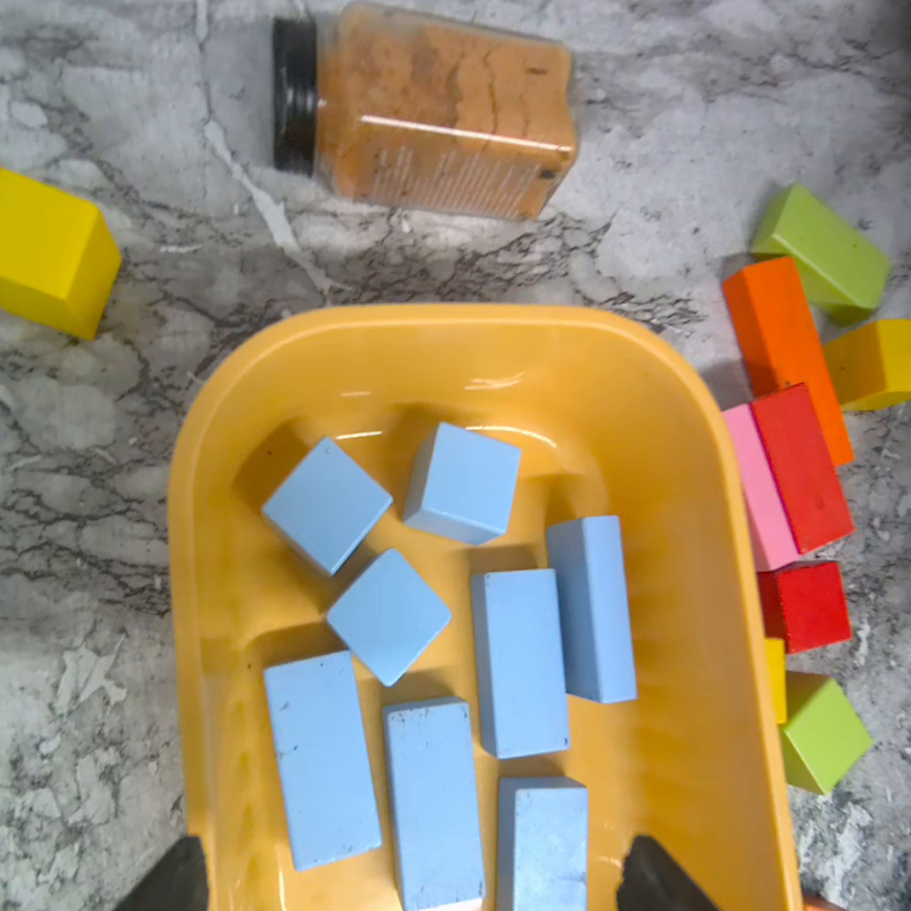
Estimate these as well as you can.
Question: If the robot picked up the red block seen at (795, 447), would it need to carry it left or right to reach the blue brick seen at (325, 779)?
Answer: left

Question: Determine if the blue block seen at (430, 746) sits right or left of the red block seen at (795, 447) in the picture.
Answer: left

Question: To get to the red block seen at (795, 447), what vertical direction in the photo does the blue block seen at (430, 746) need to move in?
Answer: up

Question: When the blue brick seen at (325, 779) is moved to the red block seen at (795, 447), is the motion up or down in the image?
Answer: up

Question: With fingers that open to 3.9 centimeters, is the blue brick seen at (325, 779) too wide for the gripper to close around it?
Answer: no

